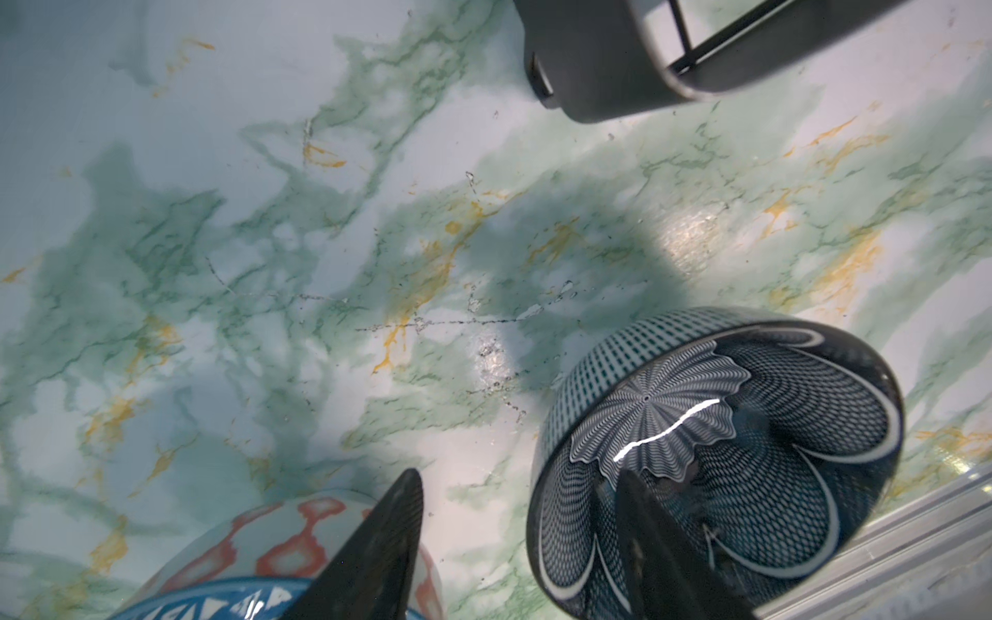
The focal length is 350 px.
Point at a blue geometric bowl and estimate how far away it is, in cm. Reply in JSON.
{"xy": [745, 405], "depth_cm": 13.9}
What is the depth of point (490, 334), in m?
0.141
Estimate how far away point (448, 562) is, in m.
0.182
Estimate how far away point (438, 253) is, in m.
0.127
